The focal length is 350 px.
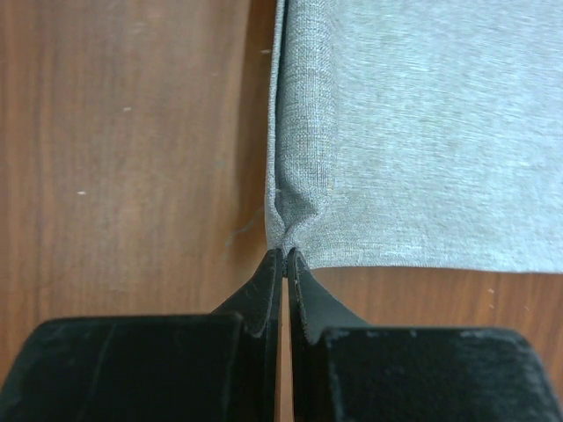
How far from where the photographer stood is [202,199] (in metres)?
0.19

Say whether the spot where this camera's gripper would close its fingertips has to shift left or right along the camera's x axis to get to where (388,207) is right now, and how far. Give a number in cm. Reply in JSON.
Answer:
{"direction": "right", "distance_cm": 6.1}

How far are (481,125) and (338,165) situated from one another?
0.326 ft

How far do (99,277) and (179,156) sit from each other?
0.259ft

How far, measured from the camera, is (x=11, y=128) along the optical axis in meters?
0.17

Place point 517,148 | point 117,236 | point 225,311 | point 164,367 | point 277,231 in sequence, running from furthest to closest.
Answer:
point 517,148, point 117,236, point 277,231, point 225,311, point 164,367

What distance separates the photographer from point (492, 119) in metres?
0.22

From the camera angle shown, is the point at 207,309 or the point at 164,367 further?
the point at 207,309

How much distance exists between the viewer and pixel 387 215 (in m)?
0.21

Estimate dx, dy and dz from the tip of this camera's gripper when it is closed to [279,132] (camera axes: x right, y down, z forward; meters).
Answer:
(-0.003, -0.061, 0.028)

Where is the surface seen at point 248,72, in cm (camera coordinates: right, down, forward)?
(-2.2, -7.8, 18.7)

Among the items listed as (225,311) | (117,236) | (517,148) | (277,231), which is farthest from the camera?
(517,148)

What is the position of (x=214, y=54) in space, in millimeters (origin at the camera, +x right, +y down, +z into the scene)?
(-39, -85, 182)

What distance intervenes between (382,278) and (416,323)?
7.86 inches

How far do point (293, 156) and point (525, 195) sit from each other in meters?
0.17

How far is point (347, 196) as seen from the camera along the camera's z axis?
20.2 centimetres

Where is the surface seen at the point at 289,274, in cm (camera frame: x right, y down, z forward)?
(0.0, 1.9, 11.5)

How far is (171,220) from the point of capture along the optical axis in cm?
19.0

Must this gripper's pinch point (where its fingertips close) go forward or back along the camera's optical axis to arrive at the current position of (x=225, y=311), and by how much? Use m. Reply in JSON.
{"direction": "back", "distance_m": 0.067}

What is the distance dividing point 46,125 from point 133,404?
0.19 m

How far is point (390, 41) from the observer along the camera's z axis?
0.20 meters

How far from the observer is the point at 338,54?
19.0cm

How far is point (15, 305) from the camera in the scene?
0.18 metres

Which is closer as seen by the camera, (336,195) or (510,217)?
(336,195)

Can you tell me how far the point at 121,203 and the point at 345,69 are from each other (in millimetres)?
143

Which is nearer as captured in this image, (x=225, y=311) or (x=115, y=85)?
(x=225, y=311)

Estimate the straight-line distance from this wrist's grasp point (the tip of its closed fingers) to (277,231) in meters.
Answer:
0.02
